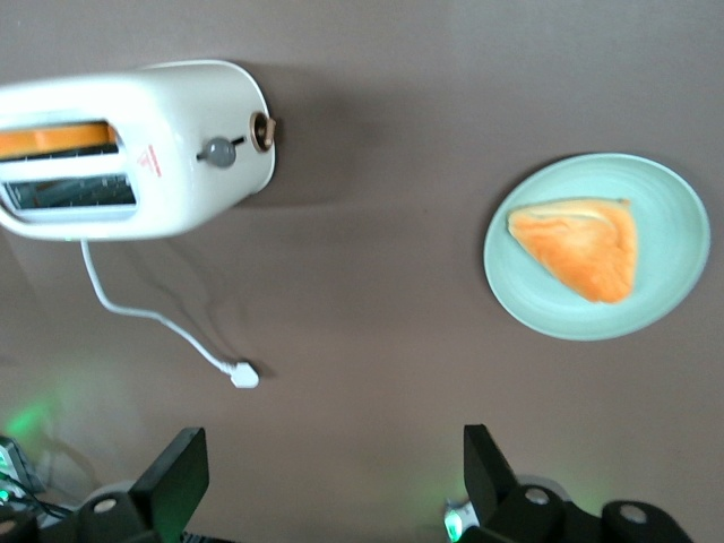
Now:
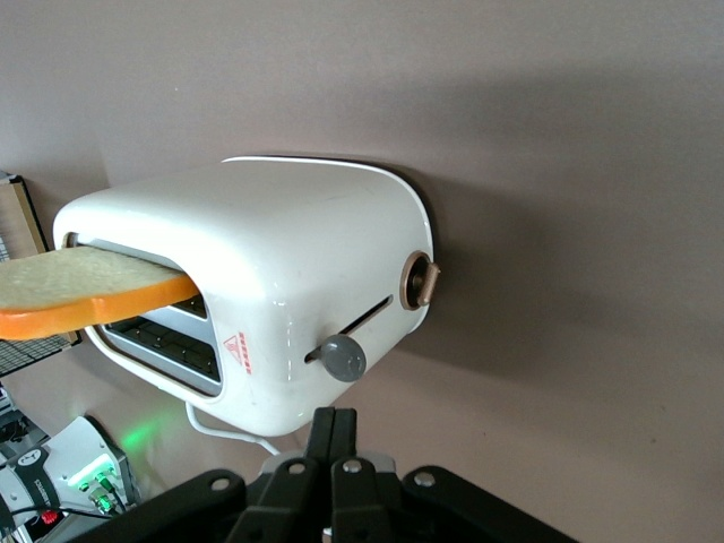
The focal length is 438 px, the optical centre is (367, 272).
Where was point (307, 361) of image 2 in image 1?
[198, 159]
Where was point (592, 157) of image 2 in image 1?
[352, 31]
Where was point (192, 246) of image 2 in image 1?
[102, 92]
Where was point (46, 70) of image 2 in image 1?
out of view
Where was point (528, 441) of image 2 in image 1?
[362, 244]
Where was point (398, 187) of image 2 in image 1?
[236, 71]
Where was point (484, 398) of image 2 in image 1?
[328, 223]
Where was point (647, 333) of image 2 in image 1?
[407, 139]
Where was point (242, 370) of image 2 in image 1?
[154, 176]
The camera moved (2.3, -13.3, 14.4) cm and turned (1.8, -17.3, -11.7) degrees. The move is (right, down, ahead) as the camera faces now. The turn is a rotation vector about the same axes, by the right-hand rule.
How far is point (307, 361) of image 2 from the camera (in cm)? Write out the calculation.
Match in image 1: (198, 159)
Lens distortion: small
Without the rotation = (198, 159) rotated by (-1.8, 17.3, 11.7) degrees = (361, 163)
Parallax in y = 163 − 361 = -198 px
Pixels from centre = 163 − 272 = -109 px
Depth = (focal length × move down − pixels from centre × move ahead) ÷ parallax = (438 × (-13.3) − (-109) × 14.4) ÷ (-198) = (-5825.4 − (-1569.6)) ÷ (-198) = -4255.8 ÷ (-198) = 21.5 cm
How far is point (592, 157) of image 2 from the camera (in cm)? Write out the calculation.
Match in image 1: (352, 31)
Lens distortion: small
Without the rotation = (352, 31) rotated by (-1.8, 17.3, 11.7) degrees = (536, 52)
Parallax in y = 52 − 157 = -105 px
Pixels from centre = 52 − 272 = -220 px
Depth = (focal length × move down − pixels from centre × move ahead) ÷ parallax = (438 × (-13.3) − (-220) × 14.4) ÷ (-105) = (-5825.4 − (-3168)) ÷ (-105) = -2657.4 ÷ (-105) = 25.3 cm
